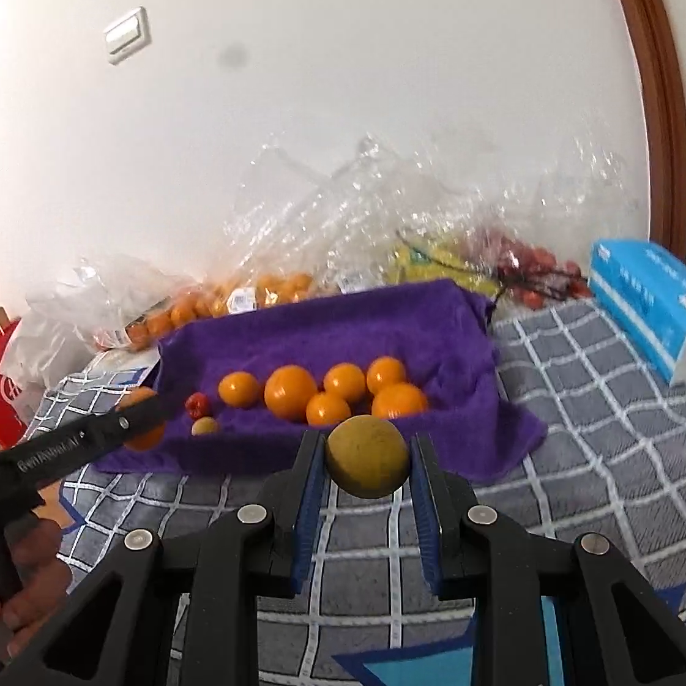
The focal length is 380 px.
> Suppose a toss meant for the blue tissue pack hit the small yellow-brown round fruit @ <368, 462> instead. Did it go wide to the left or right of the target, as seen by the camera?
left
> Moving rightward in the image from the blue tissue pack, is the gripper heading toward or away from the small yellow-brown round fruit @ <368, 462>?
away from
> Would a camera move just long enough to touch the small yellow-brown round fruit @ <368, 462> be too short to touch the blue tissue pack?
yes
